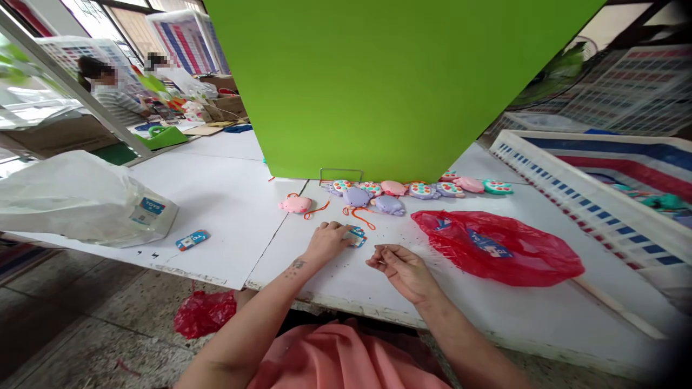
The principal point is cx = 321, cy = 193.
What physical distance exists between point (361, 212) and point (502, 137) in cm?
86.3

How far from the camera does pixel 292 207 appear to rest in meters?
0.48

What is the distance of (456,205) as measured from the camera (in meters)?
0.52

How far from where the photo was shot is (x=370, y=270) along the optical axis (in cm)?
36.6

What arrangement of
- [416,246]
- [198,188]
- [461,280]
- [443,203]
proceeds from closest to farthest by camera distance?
[461,280] < [416,246] < [443,203] < [198,188]

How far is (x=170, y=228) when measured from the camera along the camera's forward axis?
18.72 inches

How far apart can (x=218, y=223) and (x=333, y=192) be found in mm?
364

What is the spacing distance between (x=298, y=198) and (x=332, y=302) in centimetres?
33.1

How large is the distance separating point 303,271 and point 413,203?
1.385ft

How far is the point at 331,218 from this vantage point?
0.49 meters

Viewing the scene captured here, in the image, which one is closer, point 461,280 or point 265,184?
point 461,280

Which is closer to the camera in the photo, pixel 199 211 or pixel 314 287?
pixel 314 287

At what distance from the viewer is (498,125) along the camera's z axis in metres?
2.33

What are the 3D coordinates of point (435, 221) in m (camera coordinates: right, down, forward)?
(0.322, 0.105, 0.474)

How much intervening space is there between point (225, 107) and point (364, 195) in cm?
130.3

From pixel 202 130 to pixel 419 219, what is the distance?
4.538 feet

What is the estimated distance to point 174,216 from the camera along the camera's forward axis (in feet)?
1.65

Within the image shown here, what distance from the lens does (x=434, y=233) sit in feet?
1.29

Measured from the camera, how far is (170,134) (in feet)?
2.86

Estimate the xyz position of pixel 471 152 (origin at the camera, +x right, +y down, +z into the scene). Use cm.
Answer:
(76.3, -27.6, 85.5)

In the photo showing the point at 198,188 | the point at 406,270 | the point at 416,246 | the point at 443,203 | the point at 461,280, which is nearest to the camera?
the point at 406,270

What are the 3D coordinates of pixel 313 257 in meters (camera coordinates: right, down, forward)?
(-0.016, 0.162, 0.321)

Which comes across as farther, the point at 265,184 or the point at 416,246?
the point at 265,184
